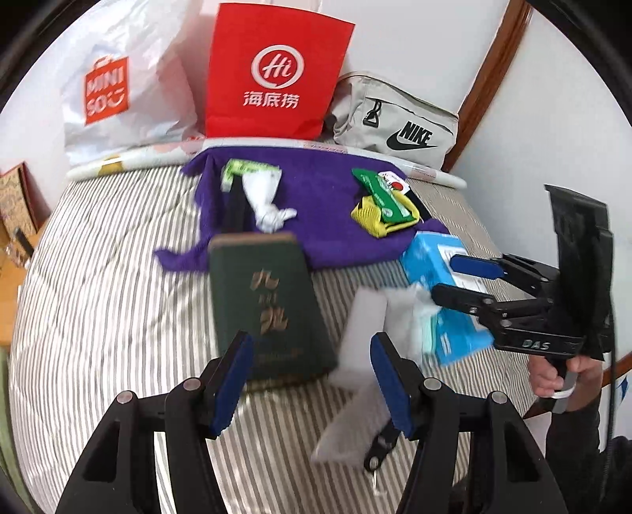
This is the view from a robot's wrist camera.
Has pixel (190, 181) got more than 8.2 inches of space between it and the camera? -> Yep.
which of pixel (161, 228) and pixel (128, 269) does the camera see from farther away -> Comparing how far pixel (161, 228) and pixel (128, 269) are from the camera, the farther is pixel (161, 228).
Let me know the depth of pixel (418, 335). -> Along the camera's viewing axis, pixel (418, 335) is 8.1 inches out.
